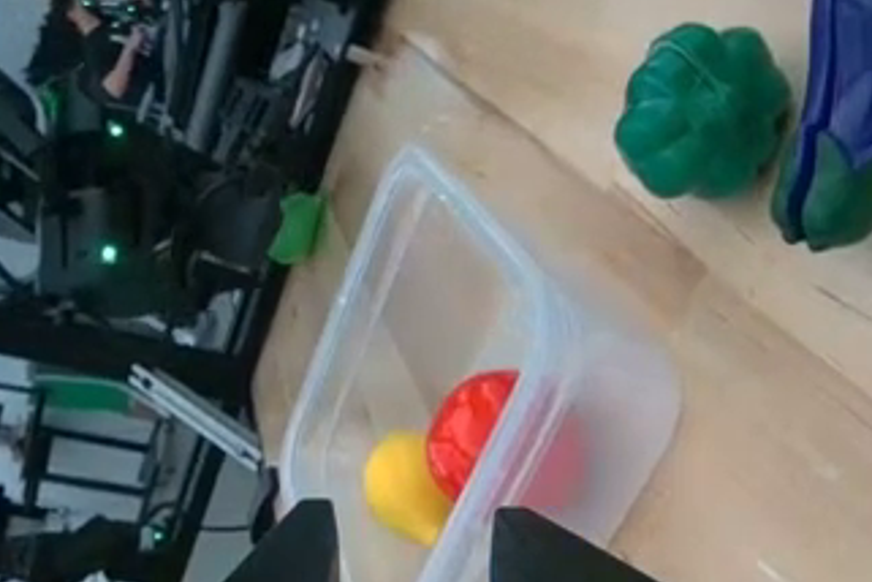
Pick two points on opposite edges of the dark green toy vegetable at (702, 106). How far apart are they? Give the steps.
Physical size ≈ 4.7 cm
Endpoints: (702, 25), (702, 197)
Size in pixels = 197 - 25 = 172 px
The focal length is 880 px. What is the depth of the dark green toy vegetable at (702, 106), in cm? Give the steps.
Depth = focal length × physical size / size in pixels = 880 × 4.7 / 172 = 24.0 cm
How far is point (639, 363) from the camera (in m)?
0.299
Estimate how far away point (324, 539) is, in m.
0.093
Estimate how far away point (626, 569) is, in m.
0.086
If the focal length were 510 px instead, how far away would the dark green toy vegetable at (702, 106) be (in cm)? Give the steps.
Depth = focal length × physical size / size in pixels = 510 × 4.7 / 172 = 13.9 cm
